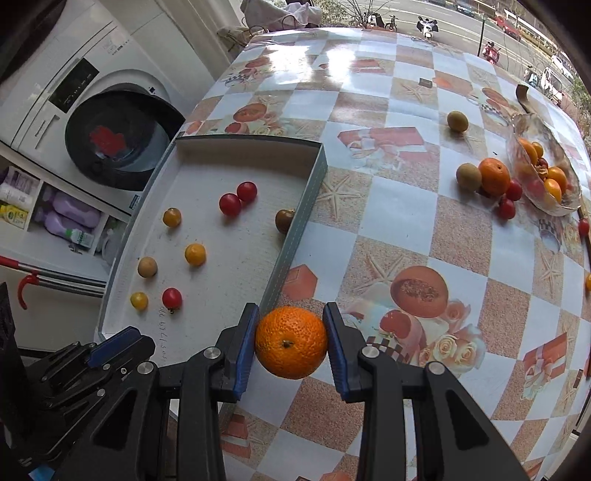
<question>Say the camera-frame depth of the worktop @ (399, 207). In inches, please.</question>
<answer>7.3 in</answer>
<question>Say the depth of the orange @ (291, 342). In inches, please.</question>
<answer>3.6 in</answer>
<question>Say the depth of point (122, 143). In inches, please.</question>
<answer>19.1 in</answer>
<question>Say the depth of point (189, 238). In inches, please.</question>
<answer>9.3 in</answer>
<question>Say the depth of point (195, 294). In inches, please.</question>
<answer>8.4 in</answer>
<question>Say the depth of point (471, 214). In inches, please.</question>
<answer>6.3 in</answer>
